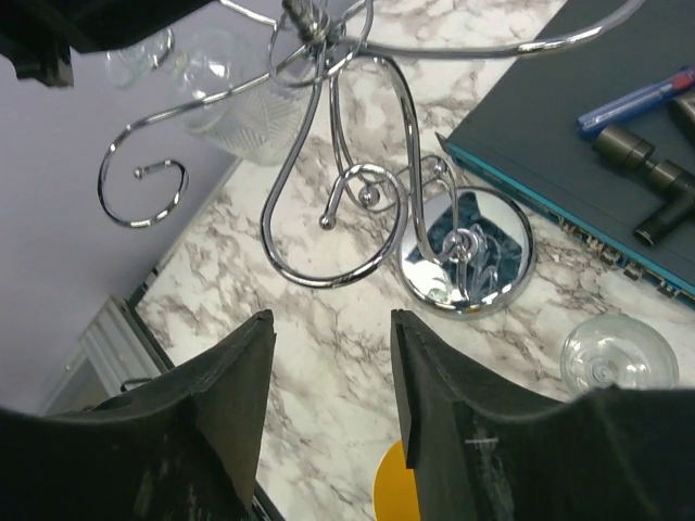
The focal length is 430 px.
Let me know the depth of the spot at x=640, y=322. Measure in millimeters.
roughly 281 millimeters
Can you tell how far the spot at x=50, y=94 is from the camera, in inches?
roughly 19.6 inches
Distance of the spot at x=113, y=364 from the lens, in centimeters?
roughly 65.9 centimeters
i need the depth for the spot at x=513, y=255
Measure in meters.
roughly 0.424 meters
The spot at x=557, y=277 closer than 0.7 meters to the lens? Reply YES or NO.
YES
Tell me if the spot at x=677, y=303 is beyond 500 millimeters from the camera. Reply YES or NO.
NO
